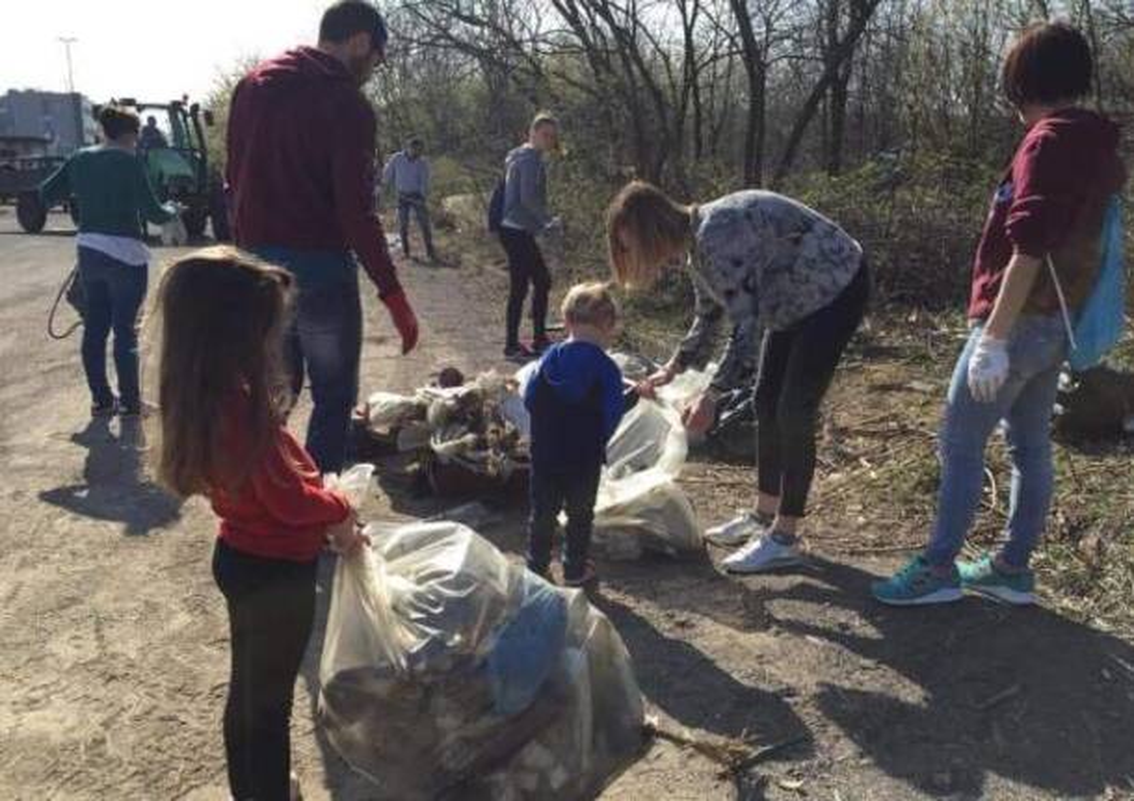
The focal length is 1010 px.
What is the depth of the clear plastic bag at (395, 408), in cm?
479.7
